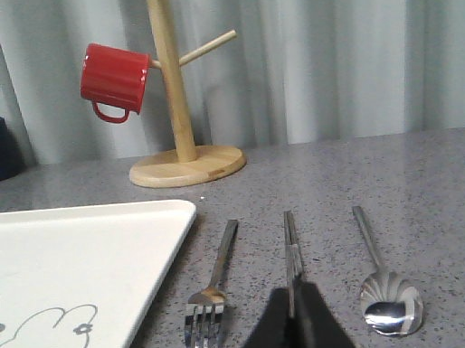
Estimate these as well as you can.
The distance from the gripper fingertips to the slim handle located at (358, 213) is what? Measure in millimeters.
300

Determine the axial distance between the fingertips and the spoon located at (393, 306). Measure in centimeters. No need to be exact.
13

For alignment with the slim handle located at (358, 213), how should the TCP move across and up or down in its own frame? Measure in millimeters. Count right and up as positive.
[61, -88]

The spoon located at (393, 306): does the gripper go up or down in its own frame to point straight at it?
down

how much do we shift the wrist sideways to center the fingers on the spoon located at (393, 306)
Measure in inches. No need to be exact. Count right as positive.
2

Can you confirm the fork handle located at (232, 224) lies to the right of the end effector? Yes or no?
no

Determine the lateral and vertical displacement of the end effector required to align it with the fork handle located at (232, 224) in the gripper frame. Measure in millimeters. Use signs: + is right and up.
[-56, -98]

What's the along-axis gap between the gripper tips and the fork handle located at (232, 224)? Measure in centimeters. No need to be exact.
28

